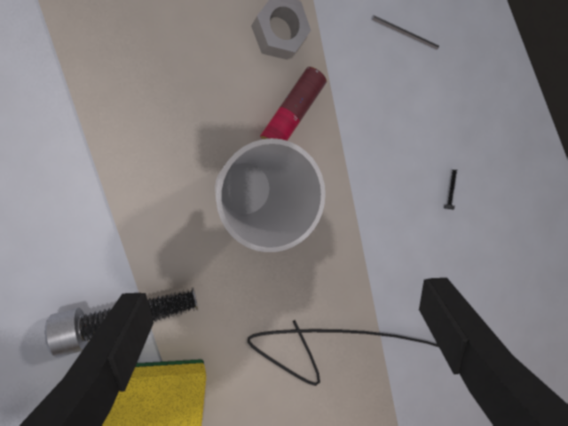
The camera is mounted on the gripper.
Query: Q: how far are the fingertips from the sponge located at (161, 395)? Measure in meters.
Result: ~0.221 m.
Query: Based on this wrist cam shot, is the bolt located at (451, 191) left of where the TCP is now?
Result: No.
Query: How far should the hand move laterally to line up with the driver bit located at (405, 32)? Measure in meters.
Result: Right 0.120 m.
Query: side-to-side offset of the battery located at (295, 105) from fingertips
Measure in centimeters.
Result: Right 1.5 cm.
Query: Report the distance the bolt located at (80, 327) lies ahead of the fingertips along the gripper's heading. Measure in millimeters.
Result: ~105 mm.
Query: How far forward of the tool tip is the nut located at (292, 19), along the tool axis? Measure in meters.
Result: ~0.237 m.
